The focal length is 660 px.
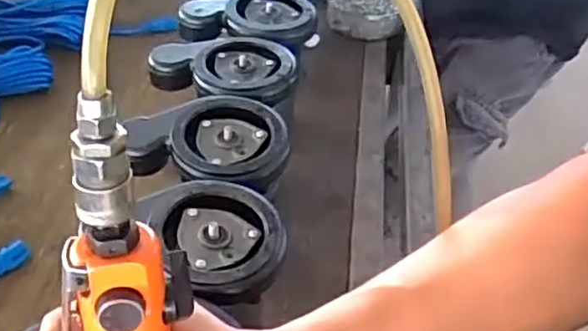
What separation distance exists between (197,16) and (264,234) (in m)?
0.384

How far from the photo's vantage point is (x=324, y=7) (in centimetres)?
119.8

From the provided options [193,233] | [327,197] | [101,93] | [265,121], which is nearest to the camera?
[101,93]

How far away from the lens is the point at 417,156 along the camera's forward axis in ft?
3.012

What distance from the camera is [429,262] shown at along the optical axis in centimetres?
37.8

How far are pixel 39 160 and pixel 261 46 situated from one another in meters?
0.366

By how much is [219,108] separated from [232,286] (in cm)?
21.2

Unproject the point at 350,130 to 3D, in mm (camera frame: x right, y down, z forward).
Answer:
(80, -51, 977)

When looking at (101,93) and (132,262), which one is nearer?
(101,93)

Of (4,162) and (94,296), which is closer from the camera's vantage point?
(94,296)

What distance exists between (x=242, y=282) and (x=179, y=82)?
31.7cm

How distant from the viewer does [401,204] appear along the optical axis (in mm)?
1115

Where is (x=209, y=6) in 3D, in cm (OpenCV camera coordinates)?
(-10.9, -20.3, 82.3)

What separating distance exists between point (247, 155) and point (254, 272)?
14.9cm

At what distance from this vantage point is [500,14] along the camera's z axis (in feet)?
3.750

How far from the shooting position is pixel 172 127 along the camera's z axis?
2.094ft

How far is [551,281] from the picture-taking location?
381mm

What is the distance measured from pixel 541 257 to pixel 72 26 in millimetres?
905

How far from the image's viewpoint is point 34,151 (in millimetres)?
910

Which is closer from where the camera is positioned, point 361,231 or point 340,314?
point 340,314

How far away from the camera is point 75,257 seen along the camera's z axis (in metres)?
0.250

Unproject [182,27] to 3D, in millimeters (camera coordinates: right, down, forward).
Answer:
(-144, -178, 828)

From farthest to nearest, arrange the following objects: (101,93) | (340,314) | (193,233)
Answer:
(193,233) → (340,314) → (101,93)
